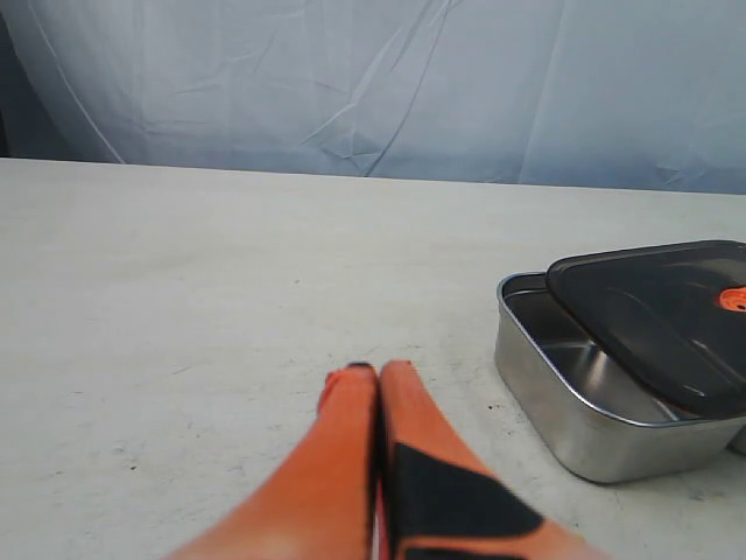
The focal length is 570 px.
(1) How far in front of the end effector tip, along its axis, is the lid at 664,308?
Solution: Roughly 23.2 cm.
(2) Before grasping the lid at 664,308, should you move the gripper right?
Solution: Yes.
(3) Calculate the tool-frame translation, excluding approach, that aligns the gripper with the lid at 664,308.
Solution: 18.5 cm right, 9.0 cm down.
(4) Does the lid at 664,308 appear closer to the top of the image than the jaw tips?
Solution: Yes.
